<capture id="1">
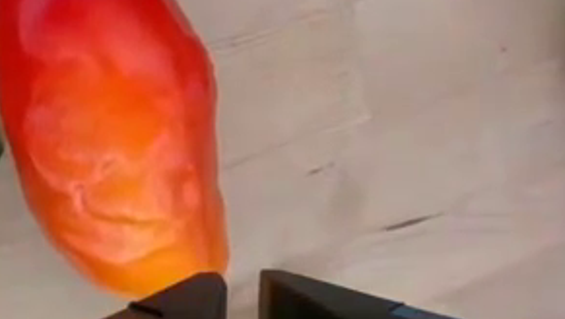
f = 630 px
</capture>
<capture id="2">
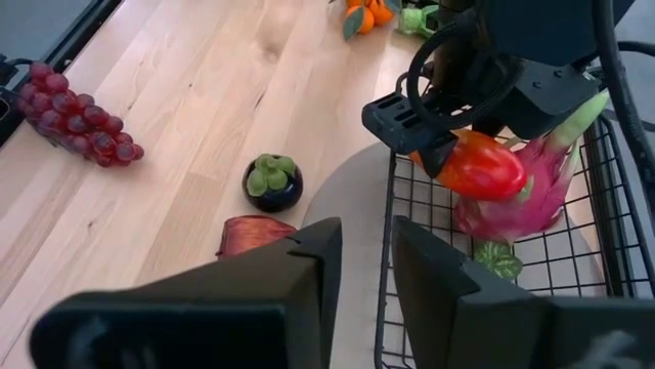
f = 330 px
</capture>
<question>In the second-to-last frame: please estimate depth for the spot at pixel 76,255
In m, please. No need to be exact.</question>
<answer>0.17 metres</answer>
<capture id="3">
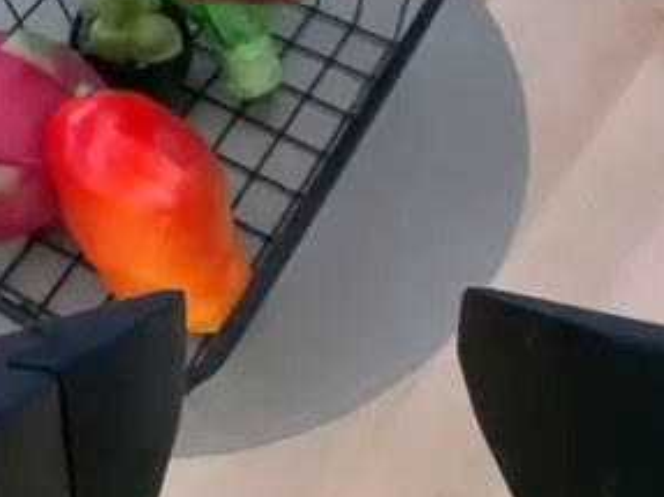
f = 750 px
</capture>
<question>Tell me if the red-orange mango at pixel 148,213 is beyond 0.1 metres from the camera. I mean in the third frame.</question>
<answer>yep</answer>
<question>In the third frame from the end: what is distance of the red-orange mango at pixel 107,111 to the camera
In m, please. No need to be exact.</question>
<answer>0.15 metres</answer>
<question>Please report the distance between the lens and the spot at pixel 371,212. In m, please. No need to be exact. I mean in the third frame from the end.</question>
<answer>0.27 metres</answer>
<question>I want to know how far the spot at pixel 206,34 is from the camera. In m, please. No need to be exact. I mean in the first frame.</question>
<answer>0.21 metres</answer>
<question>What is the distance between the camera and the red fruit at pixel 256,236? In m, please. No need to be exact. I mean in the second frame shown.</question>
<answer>0.30 metres</answer>
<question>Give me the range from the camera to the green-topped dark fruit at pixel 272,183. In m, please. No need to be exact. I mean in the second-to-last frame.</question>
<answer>0.33 metres</answer>
